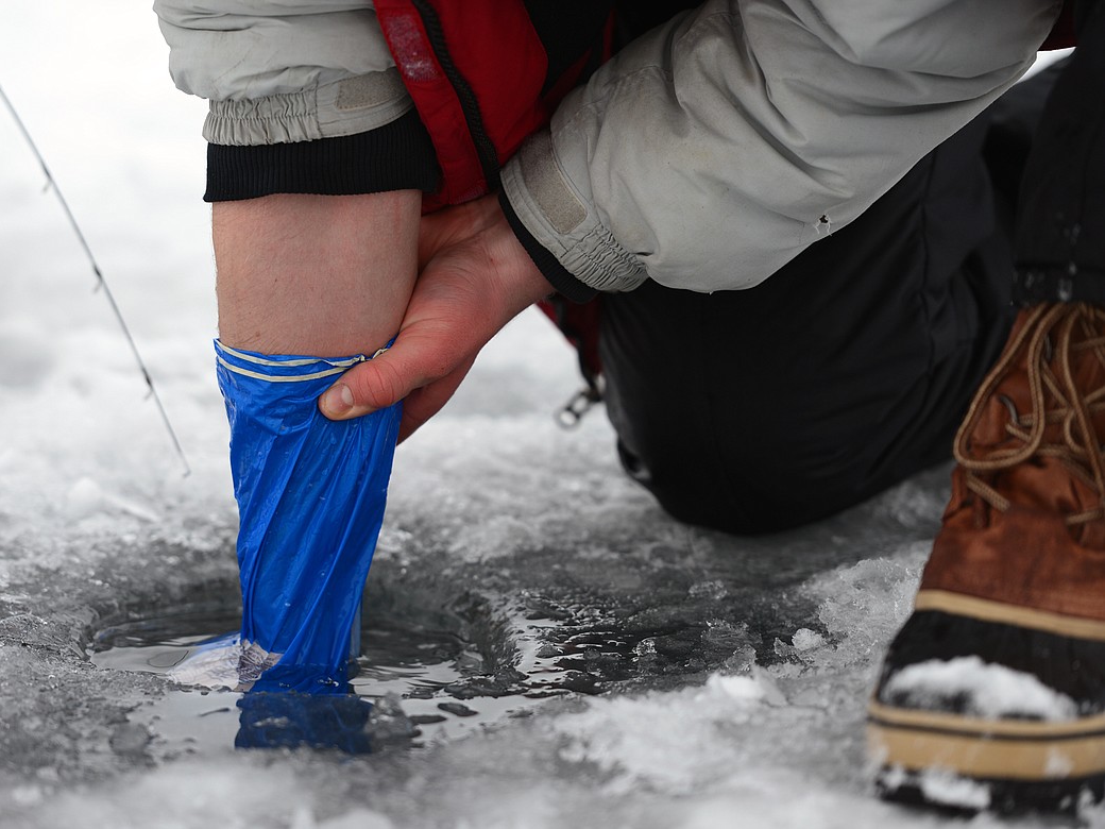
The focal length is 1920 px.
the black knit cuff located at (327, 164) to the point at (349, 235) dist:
41 mm
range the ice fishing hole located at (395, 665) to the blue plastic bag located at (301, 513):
108 mm
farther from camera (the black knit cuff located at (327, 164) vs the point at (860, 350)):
the point at (860, 350)
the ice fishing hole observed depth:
1072 mm
